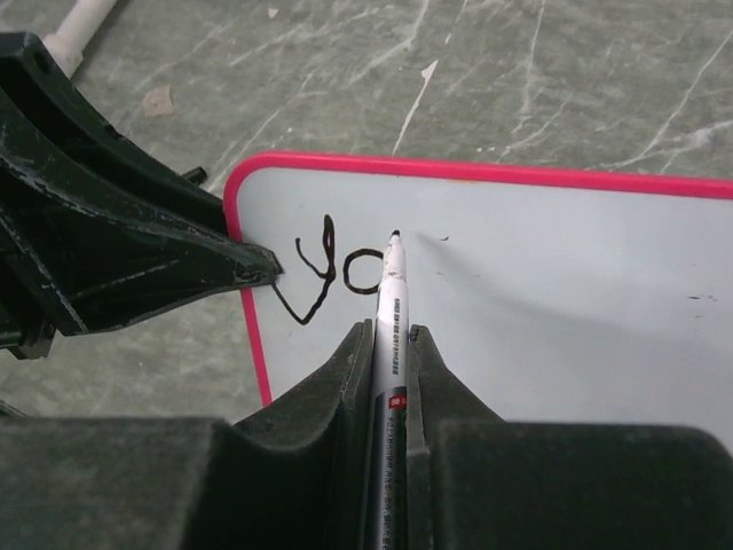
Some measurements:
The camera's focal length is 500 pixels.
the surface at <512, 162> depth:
15.9 inches
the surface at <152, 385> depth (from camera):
17.0 inches
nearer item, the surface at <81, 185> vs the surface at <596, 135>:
The surface at <81, 185>
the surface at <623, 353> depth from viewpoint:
7.6 inches
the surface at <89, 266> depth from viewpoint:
8.0 inches
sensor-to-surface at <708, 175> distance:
14.3 inches
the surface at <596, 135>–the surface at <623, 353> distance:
10.3 inches
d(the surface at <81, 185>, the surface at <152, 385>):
11.5 inches
